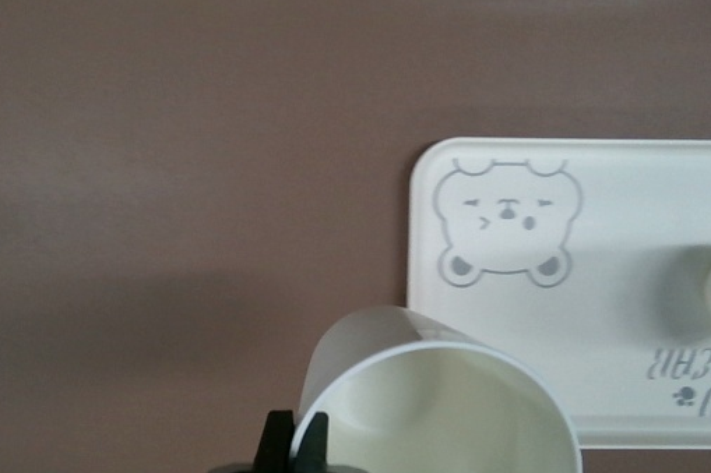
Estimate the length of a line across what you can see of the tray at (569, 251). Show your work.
Physical span ≈ 22.3 cm
Edge pixels: (590, 140), (590, 447)
Apparent span = 447 − 140 = 307 px
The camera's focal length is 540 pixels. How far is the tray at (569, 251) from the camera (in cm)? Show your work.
Distance = focal length × physical span ÷ apparent span = 540 × 22.3 ÷ 307 = 39.2 cm
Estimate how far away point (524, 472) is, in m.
0.163
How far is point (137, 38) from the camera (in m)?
0.365
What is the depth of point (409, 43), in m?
0.365
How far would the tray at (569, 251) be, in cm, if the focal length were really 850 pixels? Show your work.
Distance = focal length × physical span ÷ apparent span = 850 × 22.3 ÷ 307 = 61.7 cm
